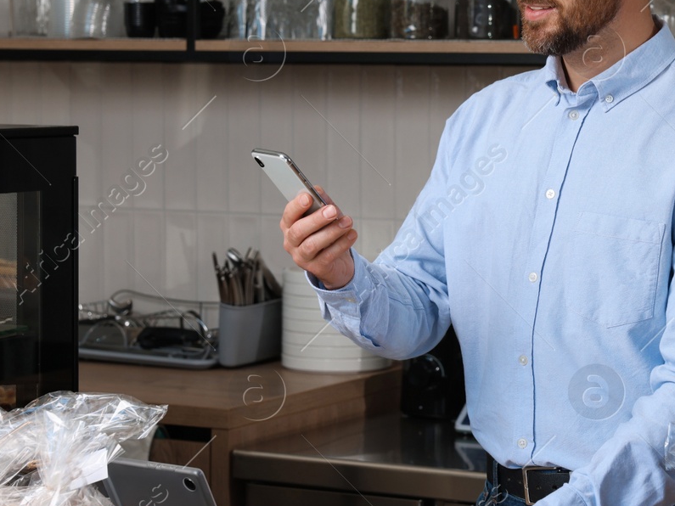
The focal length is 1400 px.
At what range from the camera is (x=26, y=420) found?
142 centimetres

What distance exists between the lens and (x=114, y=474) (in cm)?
152

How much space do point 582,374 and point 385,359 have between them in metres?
1.42

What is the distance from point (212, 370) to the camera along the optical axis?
3097 mm

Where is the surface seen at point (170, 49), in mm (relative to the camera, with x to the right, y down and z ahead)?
(-364, -444, 3072)

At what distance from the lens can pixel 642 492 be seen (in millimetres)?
1451

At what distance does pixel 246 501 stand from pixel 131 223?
39.7 inches

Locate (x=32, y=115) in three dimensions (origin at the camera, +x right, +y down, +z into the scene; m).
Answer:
(-0.77, -0.35, 3.60)

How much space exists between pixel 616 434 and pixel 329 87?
6.23 feet

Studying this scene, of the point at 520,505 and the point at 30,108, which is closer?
the point at 520,505

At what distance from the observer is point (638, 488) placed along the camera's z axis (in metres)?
1.45

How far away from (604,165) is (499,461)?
1.31ft

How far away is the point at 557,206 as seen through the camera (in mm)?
1733

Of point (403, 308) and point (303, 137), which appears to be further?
point (303, 137)

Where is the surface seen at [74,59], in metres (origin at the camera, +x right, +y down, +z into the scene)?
(-0.59, -0.44, 3.20)

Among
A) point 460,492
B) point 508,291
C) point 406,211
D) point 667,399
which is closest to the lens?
point 667,399

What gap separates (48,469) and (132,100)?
86.4 inches

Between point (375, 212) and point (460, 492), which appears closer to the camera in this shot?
point (460, 492)

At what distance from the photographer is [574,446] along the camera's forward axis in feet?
5.56

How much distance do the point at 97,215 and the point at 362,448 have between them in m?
1.15

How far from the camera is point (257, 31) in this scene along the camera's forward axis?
300 cm

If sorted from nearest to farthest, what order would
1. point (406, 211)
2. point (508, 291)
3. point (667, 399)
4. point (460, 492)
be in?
1. point (667, 399)
2. point (508, 291)
3. point (460, 492)
4. point (406, 211)

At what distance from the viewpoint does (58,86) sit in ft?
11.7
